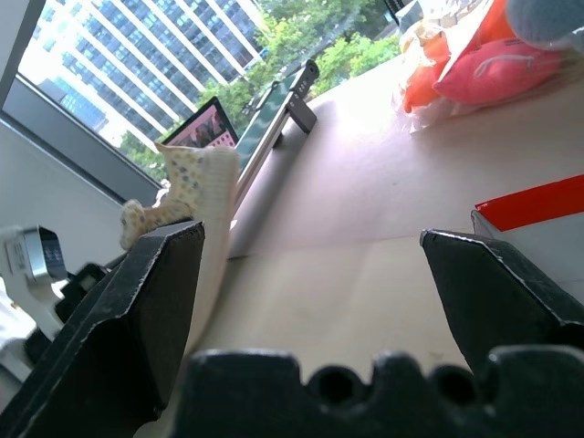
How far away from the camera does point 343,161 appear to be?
18.90 inches

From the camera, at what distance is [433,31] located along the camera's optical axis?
38.2 cm

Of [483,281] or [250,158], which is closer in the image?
[483,281]

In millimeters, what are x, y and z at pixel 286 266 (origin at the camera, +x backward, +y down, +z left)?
(-407, 55, 3)

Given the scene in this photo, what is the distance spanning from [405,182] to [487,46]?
140 mm

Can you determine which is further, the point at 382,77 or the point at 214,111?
the point at 214,111

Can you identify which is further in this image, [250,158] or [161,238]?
[250,158]

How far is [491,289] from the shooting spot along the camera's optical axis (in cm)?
7.2

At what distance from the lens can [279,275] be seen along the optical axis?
405 mm

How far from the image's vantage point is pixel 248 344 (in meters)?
0.359

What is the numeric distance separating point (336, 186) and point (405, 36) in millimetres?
192

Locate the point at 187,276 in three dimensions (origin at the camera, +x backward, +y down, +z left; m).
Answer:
(-0.084, 0.014, 0.024)

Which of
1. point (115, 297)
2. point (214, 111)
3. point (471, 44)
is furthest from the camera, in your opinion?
point (214, 111)

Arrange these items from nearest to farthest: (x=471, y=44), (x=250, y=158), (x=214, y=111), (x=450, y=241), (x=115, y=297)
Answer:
(x=115, y=297)
(x=450, y=241)
(x=471, y=44)
(x=250, y=158)
(x=214, y=111)

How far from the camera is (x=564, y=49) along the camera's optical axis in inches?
11.02

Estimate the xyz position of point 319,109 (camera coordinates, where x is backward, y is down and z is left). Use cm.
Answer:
(-66.6, -20.0, -5.8)

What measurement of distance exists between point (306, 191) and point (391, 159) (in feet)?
0.424

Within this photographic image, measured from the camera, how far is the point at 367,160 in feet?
1.455

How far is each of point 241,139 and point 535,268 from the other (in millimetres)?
536

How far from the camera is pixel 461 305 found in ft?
0.279

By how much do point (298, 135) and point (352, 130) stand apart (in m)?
0.149

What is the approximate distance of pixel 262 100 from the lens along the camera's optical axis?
65.3 centimetres
